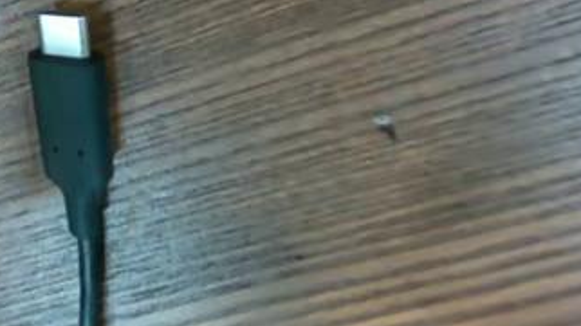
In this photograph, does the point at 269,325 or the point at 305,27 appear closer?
the point at 305,27

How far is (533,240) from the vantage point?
0.121 metres

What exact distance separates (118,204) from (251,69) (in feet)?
0.122

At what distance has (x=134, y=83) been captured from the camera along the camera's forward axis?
97 millimetres

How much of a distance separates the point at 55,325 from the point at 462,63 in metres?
0.098

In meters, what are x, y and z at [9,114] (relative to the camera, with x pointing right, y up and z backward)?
(-0.050, 0.009, -0.097)

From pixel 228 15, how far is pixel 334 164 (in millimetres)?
34

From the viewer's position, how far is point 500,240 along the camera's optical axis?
0.120 metres

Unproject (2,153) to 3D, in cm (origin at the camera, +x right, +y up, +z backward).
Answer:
(-5.3, 0.2, -10.1)

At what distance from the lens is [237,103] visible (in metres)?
0.101

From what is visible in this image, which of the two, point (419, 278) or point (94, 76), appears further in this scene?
point (419, 278)

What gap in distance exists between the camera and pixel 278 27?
9.4 centimetres

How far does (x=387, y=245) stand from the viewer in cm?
11.9

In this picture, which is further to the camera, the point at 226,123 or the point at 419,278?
the point at 419,278

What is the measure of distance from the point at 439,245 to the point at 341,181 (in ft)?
0.081

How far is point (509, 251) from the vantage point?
122mm

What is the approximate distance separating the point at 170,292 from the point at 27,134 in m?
0.045

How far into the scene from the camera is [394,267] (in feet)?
0.400

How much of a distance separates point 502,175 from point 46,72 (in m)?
0.081

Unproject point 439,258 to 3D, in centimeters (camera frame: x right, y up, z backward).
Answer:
(2.8, -1.9, -12.1)

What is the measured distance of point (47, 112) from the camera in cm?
9.2
